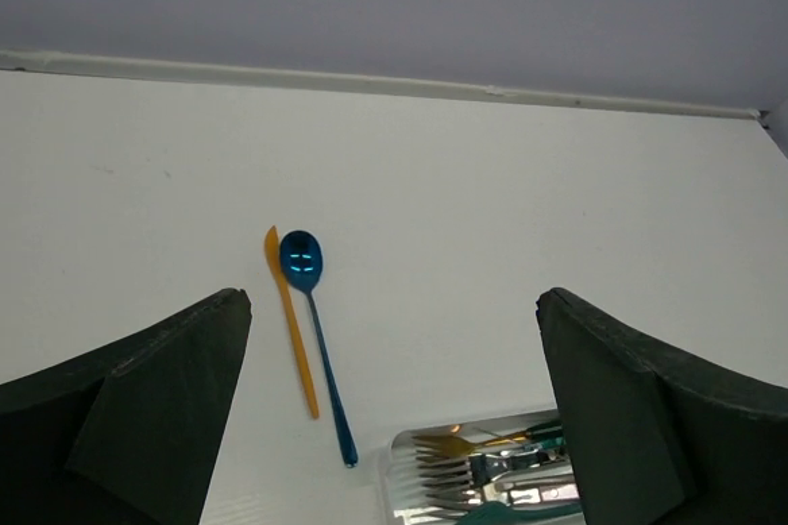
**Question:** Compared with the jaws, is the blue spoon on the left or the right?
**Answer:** left

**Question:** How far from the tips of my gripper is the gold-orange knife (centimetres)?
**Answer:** 36.9 centimeters

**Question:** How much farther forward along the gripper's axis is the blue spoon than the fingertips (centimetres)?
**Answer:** 20.6 centimeters

